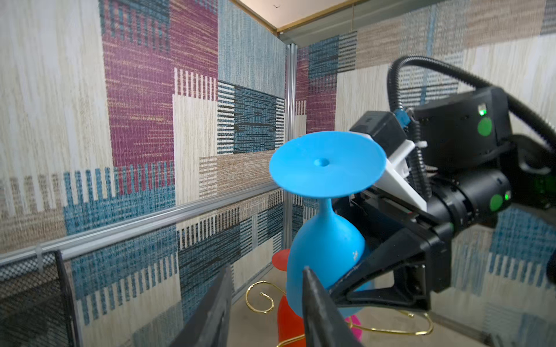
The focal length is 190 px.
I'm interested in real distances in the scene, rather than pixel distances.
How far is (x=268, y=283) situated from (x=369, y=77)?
0.838 meters

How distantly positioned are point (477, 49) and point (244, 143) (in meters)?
0.727

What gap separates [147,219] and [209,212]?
0.218 metres

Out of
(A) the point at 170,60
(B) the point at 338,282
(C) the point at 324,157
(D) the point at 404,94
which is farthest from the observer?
(D) the point at 404,94

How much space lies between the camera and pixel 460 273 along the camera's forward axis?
0.628 meters

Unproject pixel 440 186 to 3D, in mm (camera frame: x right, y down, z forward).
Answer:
(174, 17, 195)

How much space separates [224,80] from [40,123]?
1.369 ft

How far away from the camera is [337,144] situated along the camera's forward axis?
14.1 centimetres

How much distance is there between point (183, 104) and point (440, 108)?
51.8cm

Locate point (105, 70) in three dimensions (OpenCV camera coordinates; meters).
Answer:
(-0.314, -0.177, 0.379)

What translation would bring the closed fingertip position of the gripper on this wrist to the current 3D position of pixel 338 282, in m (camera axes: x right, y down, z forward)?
(0.058, 0.035, 0.062)

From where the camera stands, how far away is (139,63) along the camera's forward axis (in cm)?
42.2

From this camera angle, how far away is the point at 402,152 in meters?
0.156

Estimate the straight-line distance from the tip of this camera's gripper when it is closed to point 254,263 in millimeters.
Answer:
833

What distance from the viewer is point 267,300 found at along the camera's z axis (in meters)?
0.712

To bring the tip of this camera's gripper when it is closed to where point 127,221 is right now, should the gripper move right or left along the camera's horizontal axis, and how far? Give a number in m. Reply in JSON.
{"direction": "left", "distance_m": 0.299}

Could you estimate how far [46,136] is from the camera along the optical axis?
0.332 meters

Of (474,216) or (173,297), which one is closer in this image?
(474,216)

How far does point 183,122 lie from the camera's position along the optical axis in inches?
20.52

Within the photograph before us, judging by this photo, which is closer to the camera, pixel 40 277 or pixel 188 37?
pixel 40 277

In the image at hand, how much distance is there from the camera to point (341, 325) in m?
0.060

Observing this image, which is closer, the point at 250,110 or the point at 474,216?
the point at 474,216

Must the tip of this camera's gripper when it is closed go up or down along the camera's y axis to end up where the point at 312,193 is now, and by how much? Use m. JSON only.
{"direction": "up", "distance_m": 0.037}

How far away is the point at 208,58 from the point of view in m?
0.552

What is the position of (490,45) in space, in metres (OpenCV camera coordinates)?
(0.605, -0.309, 0.525)

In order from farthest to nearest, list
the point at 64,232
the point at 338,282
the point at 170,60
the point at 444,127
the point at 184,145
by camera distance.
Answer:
the point at 184,145 > the point at 170,60 > the point at 64,232 > the point at 444,127 > the point at 338,282

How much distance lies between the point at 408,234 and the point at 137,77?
1.736ft
